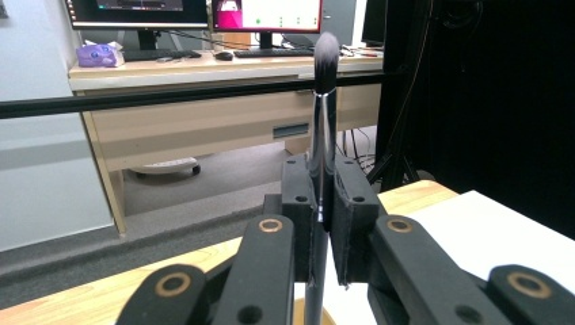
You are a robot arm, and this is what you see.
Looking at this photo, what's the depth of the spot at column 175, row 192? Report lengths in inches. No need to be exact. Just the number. 68
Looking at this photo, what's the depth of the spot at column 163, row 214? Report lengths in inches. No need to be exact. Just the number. 60
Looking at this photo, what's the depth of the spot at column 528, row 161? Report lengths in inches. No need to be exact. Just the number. 46
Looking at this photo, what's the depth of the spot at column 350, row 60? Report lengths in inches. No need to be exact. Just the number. 62
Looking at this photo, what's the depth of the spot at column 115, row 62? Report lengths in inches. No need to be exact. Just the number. 45
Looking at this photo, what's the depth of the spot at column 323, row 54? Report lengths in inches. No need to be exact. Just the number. 3
